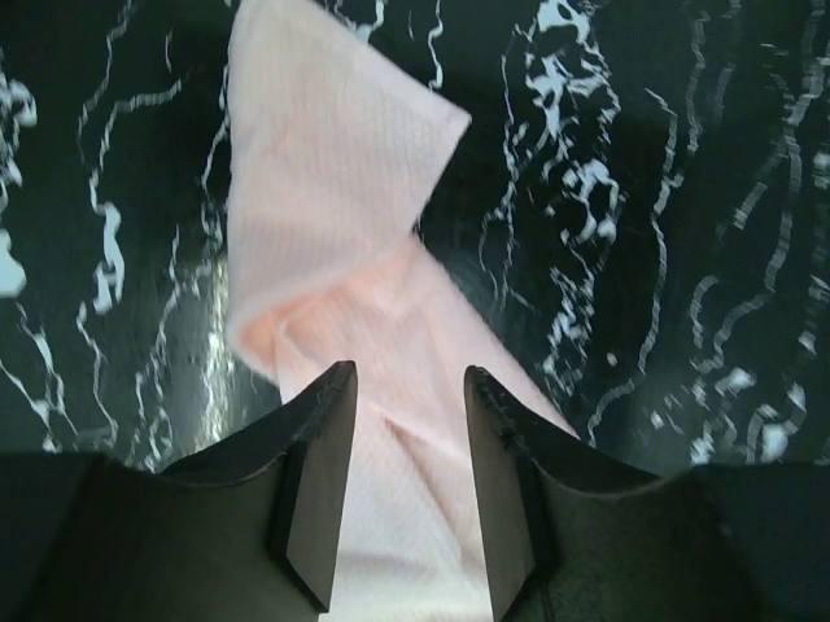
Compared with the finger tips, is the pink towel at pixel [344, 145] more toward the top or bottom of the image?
top

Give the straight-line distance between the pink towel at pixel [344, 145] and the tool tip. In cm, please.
approximately 13.7 cm

